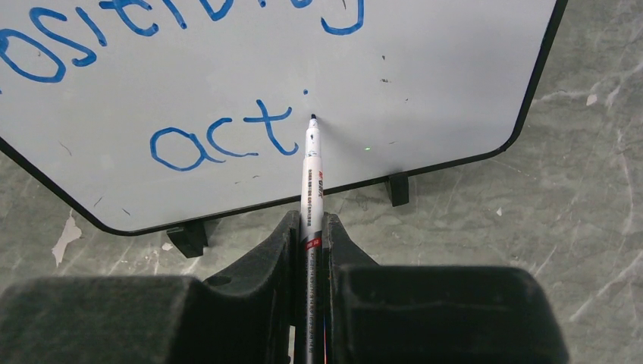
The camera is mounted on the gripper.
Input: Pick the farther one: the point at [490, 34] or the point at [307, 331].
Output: point at [490, 34]
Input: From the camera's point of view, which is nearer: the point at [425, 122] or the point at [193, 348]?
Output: point at [193, 348]
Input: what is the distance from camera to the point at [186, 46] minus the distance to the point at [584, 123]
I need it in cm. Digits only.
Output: -12.0
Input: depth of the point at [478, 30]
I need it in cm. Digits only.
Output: 15.9
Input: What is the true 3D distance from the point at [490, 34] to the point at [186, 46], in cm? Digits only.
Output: 14.5
